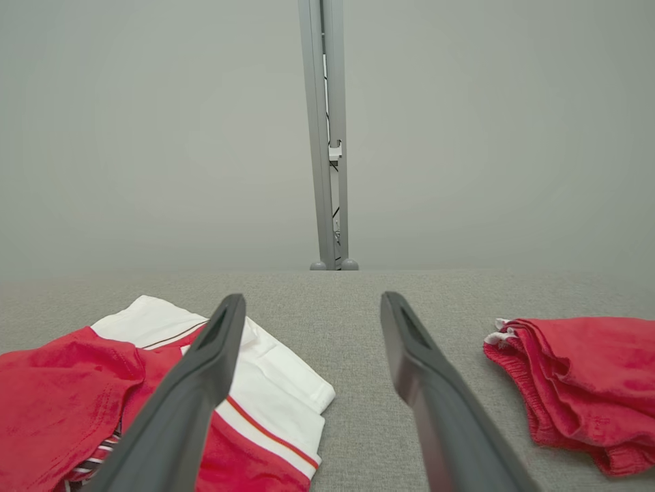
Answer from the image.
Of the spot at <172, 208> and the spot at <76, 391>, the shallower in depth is the spot at <76, 391>.
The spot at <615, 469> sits 8 inches from the camera.
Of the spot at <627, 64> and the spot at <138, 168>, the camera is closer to the spot at <627, 64>.
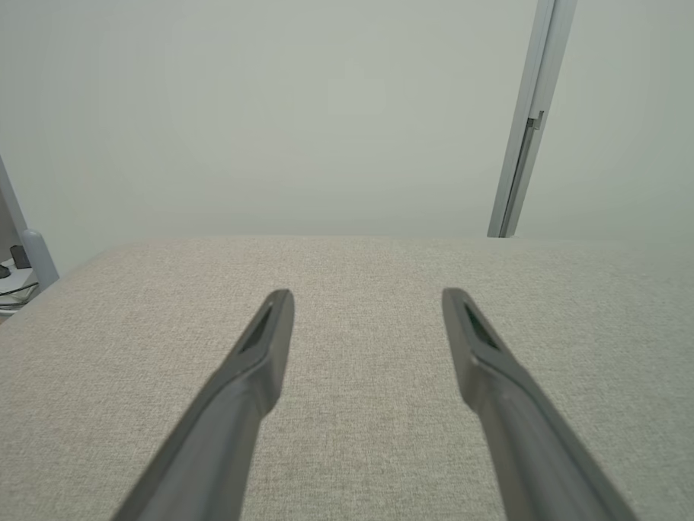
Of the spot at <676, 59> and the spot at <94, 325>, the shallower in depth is the spot at <94, 325>.
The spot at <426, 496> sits 8 inches from the camera.
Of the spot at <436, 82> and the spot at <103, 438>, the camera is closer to the spot at <103, 438>.
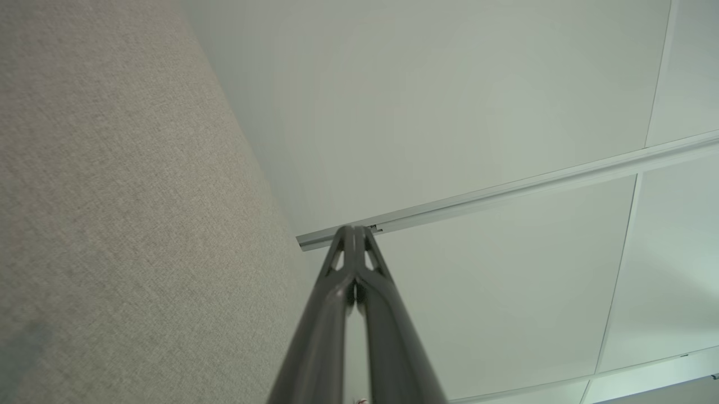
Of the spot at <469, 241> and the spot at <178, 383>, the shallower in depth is the spot at <178, 383>.
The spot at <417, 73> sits 25 inches from the camera.
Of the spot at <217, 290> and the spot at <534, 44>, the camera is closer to the spot at <217, 290>.
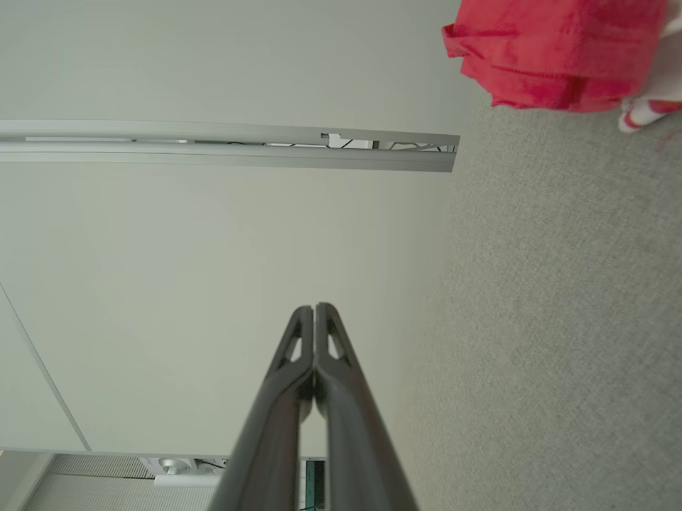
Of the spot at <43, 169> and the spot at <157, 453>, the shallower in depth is the spot at <43, 169>.
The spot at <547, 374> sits 8 inches from the camera.
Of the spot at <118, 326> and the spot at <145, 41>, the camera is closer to the spot at <145, 41>.
